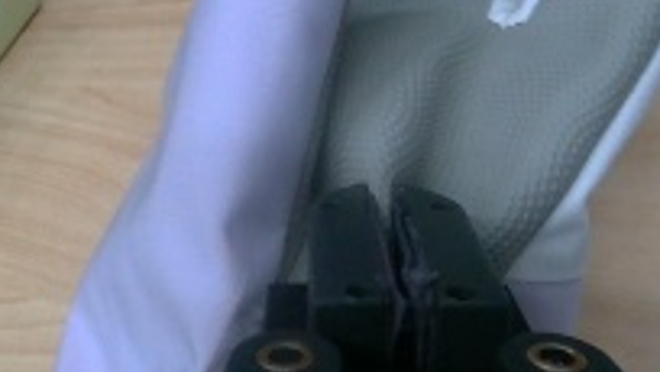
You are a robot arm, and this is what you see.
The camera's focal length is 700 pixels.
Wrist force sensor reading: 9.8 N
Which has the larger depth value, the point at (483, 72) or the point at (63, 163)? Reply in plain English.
The point at (63, 163) is further.
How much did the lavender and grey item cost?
I can't tell its price from a photo.
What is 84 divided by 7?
12
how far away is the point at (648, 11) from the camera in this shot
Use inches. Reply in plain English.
About 5.1 inches.
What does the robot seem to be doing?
It seems to be handling or getting ready to grasp a soft lavender and grey item.
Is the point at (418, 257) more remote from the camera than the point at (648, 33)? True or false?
false
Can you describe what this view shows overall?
A black two-jawed gripper reaches in from the bottom of a slightly blurry view. In front of it is a soft-looking lavender item with a grey, dotted-texture section, lying on a surface with a light wood grain. Part of a greenish-tan object shows in the top left corner.
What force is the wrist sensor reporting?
9.8 N
